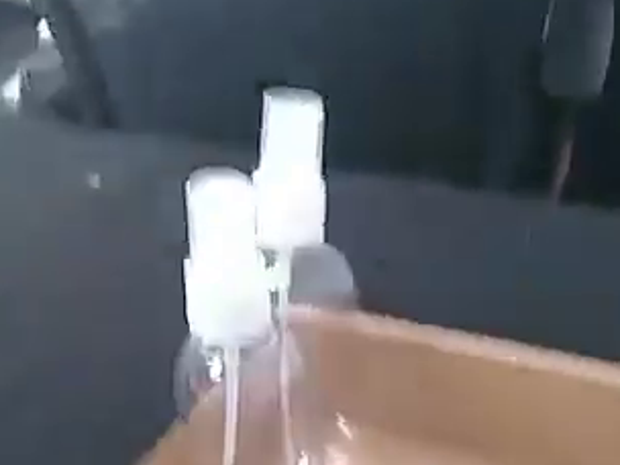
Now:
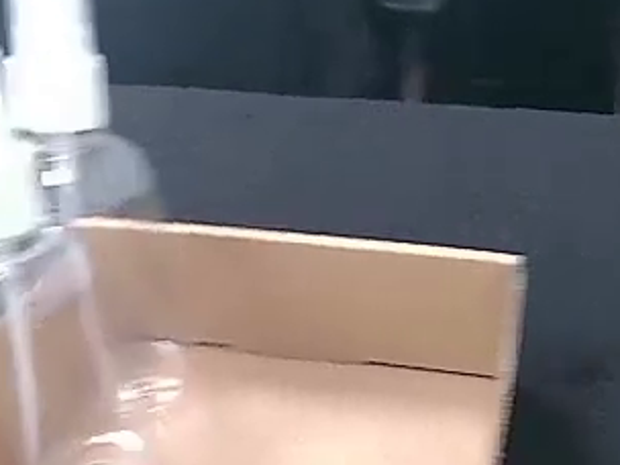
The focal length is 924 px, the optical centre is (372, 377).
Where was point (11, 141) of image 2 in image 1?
[256, 256]
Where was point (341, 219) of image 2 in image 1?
[507, 316]
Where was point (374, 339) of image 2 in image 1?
[535, 442]
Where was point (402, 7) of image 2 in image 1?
[563, 93]
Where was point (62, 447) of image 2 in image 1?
out of view
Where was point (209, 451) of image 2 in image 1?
out of view
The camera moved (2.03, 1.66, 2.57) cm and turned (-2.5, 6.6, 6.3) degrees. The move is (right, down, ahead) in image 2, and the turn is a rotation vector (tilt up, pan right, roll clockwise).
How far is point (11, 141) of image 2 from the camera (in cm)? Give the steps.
Match in image 1: (256, 256)
Lens distortion: small
Without the rotation = (256, 256) rotated by (2.5, -6.6, -6.3) degrees = (130, 231)
Shift in x = 130 − 11 = 119 px
Pixels from centre = 130 − 372 = -242 px
Depth = (focal length × move right − pixels from centre × move ahead) ÷ shift = (924 × 2.03 − (-242) × 2.57) ÷ 119 = (1875.72 − (-621.94)) ÷ 119 = 2497.66 ÷ 119 = 21.0 cm
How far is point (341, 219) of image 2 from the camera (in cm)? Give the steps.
Match in image 1: (507, 316)
Lens distortion: small
Without the rotation = (507, 316) rotated by (2.5, -6.6, -6.3) degrees = (390, 268)
Shift in x = 390 − 341 = 49 px
Pixels from centre = 390 − 372 = 18 px
Depth = (focal length × move right − pixels from centre × move ahead) ÷ shift = (924 × 2.03 − 18 × 2.57) ÷ 49 = (1875.72 − 46.26) ÷ 49 = 1829.46 ÷ 49 = 37.3 cm
